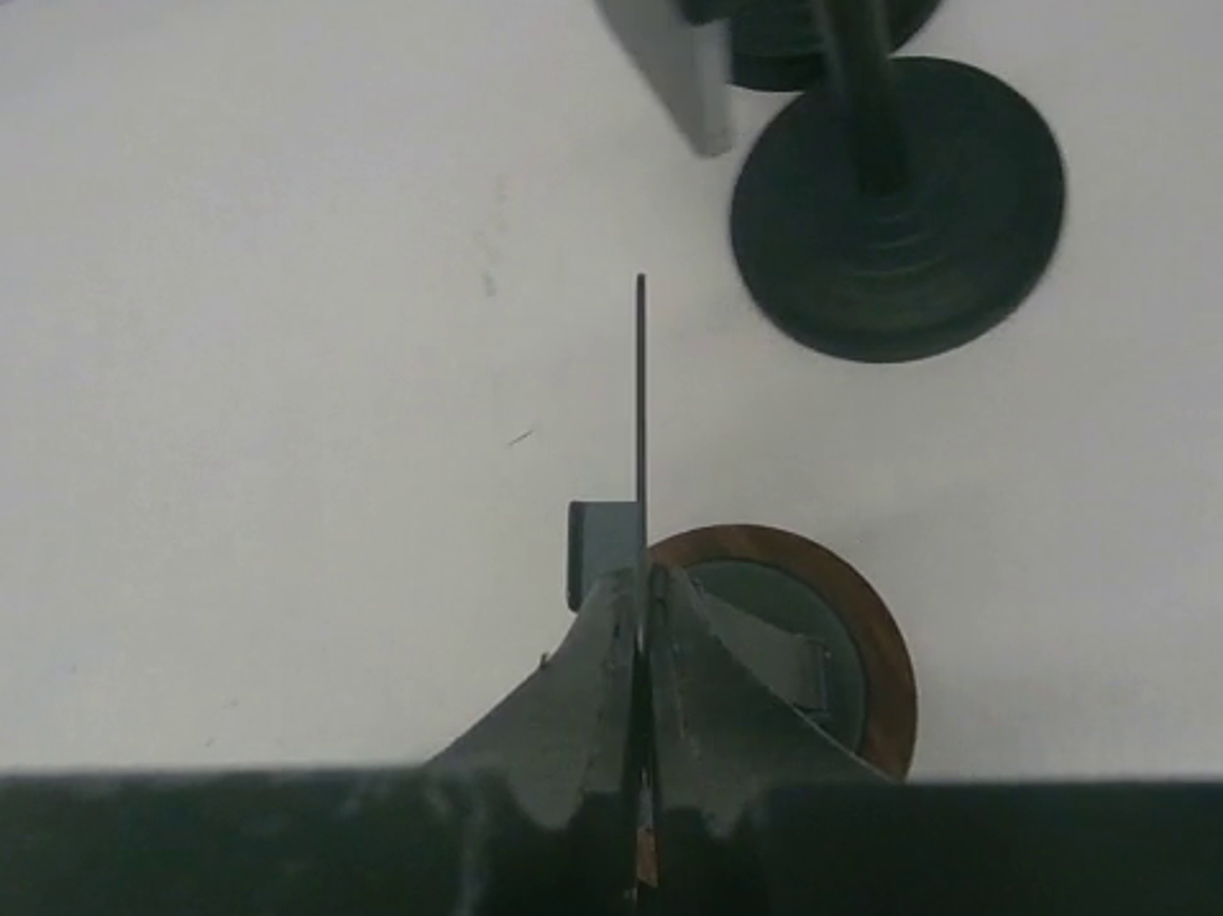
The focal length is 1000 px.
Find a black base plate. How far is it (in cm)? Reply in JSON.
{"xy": [896, 280], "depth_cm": 32.0}
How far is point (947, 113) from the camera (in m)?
0.332
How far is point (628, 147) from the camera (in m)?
0.391
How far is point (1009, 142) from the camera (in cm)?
32.3
